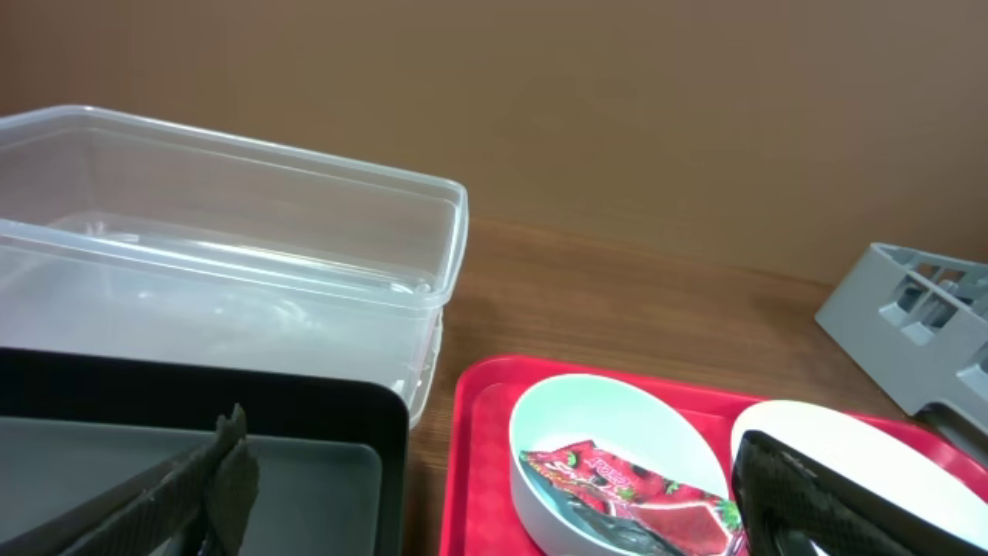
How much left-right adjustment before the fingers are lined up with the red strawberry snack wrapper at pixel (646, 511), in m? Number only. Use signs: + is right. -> 0.076
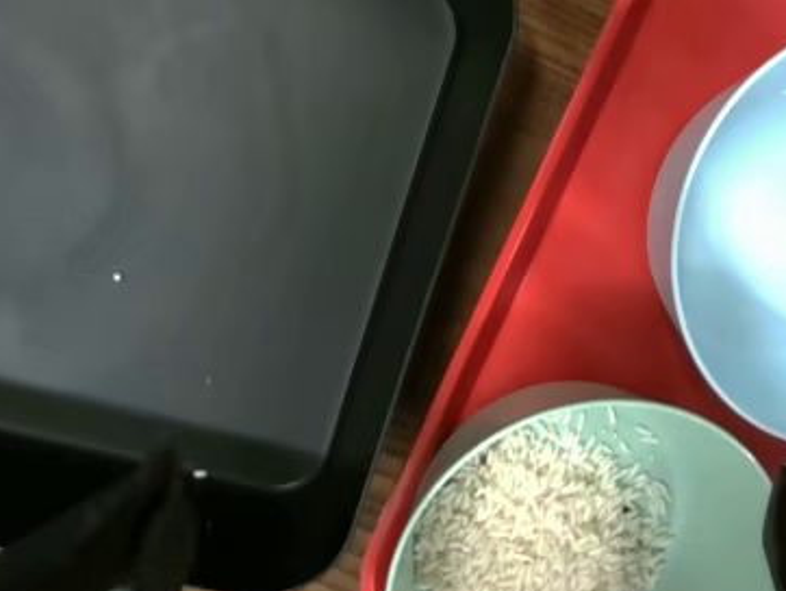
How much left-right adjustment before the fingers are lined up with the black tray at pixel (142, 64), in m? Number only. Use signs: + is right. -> -0.096
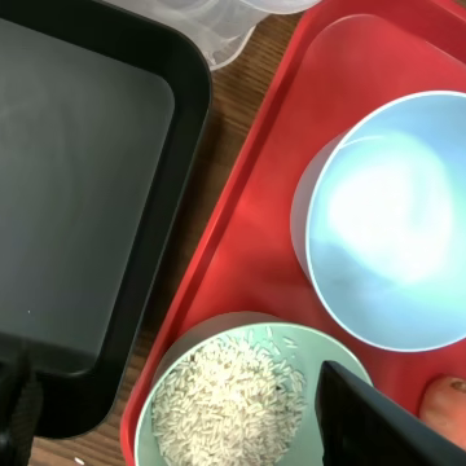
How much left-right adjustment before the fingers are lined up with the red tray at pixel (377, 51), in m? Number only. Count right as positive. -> 0.106
